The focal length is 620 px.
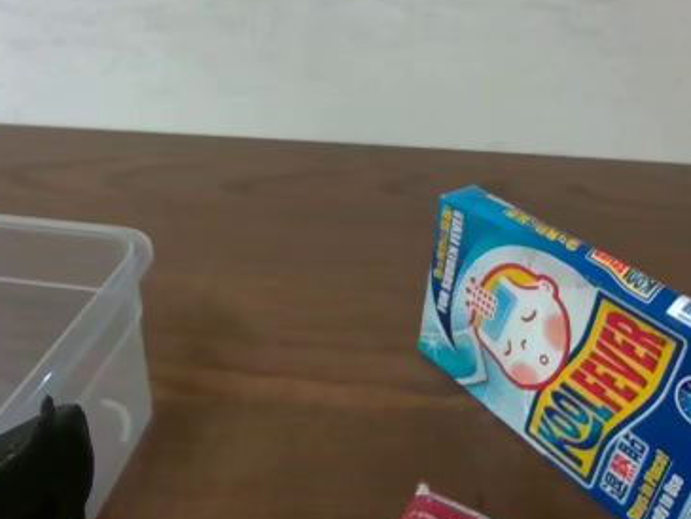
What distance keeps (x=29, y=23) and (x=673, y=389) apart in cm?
60.3

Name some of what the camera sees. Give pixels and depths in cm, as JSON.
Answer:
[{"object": "blue Kool Fever box", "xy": [608, 368], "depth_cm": 25.4}]

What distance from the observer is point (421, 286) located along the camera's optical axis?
1.347ft

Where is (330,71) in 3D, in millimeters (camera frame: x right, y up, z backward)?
(-13, 177, -572)

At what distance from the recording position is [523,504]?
274 millimetres

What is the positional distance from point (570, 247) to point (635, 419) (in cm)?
7.6

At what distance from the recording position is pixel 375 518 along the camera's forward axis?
0.887 feet

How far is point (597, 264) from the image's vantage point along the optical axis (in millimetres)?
251

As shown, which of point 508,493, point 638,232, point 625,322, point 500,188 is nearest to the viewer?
point 625,322

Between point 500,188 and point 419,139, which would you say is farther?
point 419,139

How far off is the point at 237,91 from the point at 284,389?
1.154 feet

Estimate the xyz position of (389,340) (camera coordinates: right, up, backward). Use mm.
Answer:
(27, -47, -367)

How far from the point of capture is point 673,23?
1.704ft

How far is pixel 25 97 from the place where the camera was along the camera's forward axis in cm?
61.7

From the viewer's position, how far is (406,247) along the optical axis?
45.2 cm

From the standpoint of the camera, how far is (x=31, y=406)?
0.199 metres

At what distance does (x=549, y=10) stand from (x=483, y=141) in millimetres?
135

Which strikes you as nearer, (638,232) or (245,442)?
(245,442)
